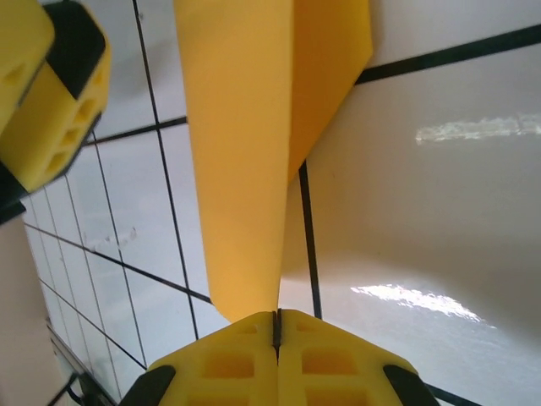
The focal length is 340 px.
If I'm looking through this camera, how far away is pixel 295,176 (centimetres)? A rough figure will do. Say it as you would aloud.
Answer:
Thirteen centimetres.
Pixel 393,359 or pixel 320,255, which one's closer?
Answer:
Pixel 393,359.
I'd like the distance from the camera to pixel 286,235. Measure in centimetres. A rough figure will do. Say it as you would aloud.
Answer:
Fourteen centimetres.
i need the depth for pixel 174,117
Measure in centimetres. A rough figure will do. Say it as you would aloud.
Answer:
Seventeen centimetres.
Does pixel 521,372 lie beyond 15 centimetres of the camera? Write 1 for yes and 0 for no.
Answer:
0
